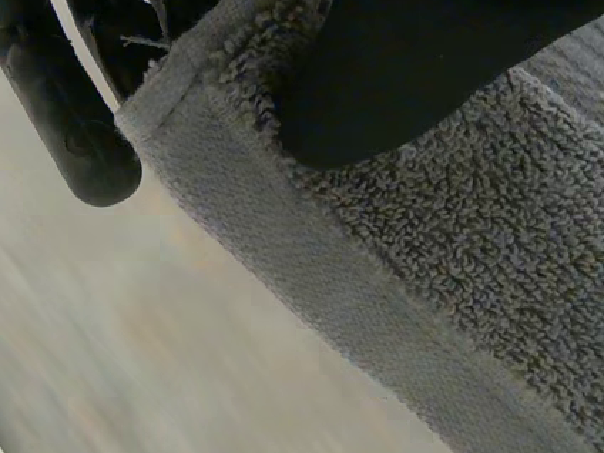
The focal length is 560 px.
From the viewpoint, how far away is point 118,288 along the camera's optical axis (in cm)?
54.7

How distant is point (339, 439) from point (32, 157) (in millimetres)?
416

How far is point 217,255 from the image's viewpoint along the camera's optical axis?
55.1 centimetres

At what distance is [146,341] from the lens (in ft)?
1.78

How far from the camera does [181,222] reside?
0.55m

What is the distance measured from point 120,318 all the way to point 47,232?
11.6 centimetres

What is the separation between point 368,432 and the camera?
1.759 feet

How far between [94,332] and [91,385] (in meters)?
0.05

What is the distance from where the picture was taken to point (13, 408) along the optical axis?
0.53 metres

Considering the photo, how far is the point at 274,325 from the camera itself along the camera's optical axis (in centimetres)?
54.5

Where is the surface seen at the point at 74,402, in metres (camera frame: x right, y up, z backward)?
(-0.222, -0.172, -0.536)

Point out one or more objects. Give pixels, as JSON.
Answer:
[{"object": "towel", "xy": [479, 279]}]

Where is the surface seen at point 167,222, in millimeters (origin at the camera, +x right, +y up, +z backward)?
(-136, 4, -553)

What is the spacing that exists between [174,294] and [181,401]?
0.10 meters

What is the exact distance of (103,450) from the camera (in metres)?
0.53
